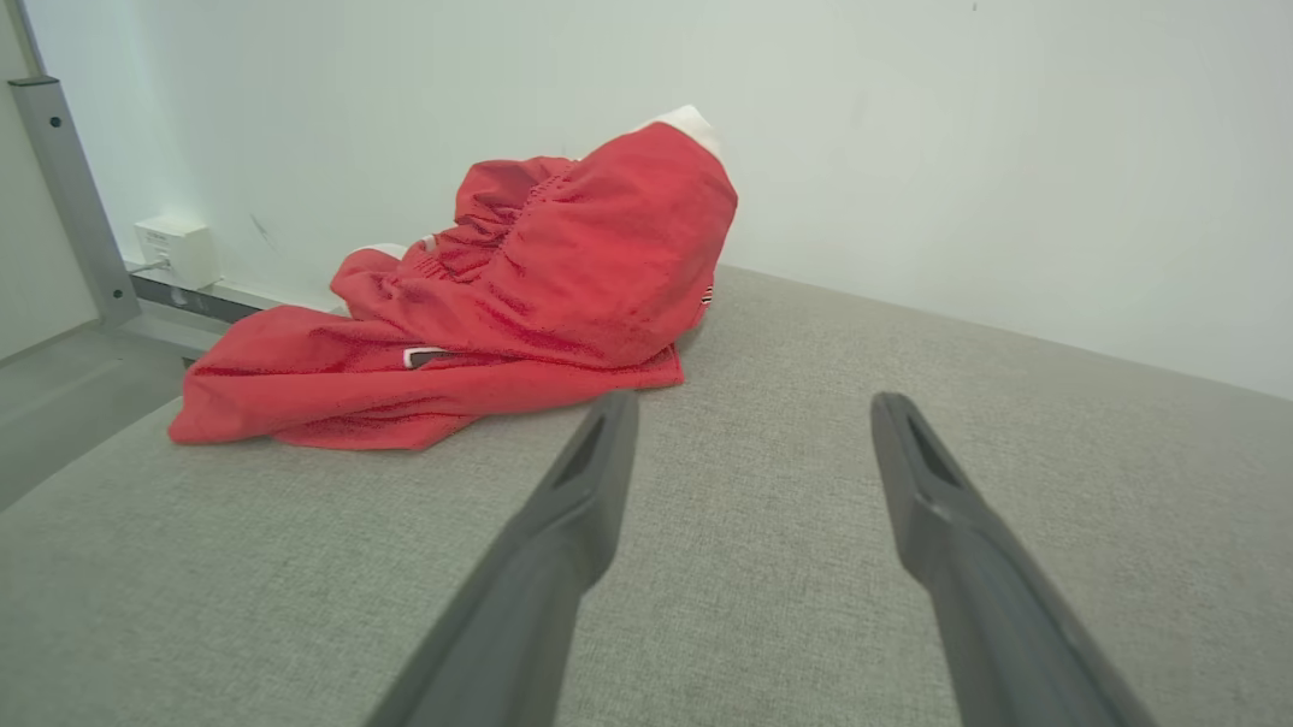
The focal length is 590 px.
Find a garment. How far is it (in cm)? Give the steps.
Position in the image: (501, 296)
Opposite edges: (184, 381), (727, 233)
Size in pixels = √((727 − 184)² + (381 − 233)²) = 563 px
Physical size ≈ 26.5 cm
Depth = focal length × physical size ÷ size in pixels = 590 × 26.5 ÷ 563 = 27.8 cm
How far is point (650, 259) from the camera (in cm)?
28.6
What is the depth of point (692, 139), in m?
0.29
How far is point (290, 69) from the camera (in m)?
0.69
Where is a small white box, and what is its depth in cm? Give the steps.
Position in the image: (176, 249)
Opposite edges: (169, 215), (187, 287)
Size in pixels = √((187 − 169)² + (287 − 215)²) = 74 px
Physical size ≈ 10.4 cm
Depth = focal length × physical size ÷ size in pixels = 590 × 10.4 ÷ 74 = 82.9 cm
